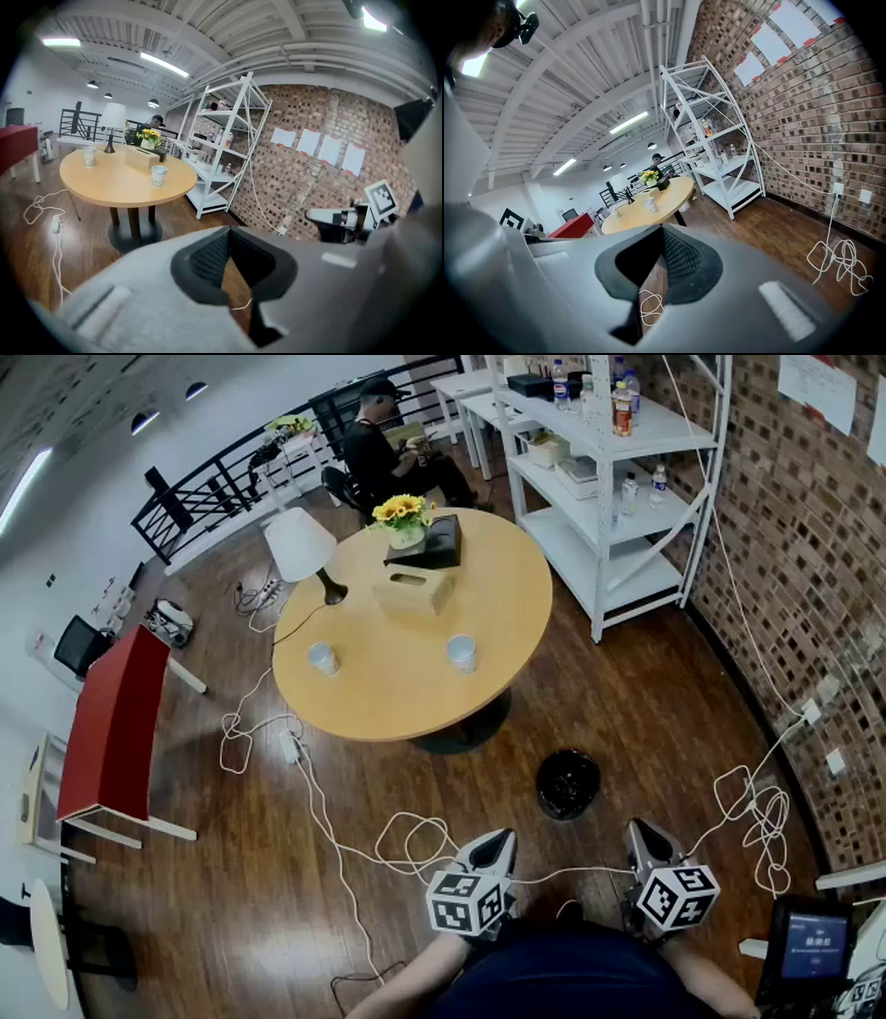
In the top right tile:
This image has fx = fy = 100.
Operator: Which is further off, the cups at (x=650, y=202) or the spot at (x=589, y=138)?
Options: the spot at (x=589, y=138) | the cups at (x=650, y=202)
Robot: the spot at (x=589, y=138)
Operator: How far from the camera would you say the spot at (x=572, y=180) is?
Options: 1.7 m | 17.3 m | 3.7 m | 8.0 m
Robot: 3.7 m
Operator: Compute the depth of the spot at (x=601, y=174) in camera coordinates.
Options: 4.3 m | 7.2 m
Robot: 4.3 m
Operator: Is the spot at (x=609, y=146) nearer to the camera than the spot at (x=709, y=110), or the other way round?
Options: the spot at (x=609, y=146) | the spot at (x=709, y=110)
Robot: the spot at (x=709, y=110)
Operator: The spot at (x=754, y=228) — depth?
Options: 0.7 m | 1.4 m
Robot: 0.7 m
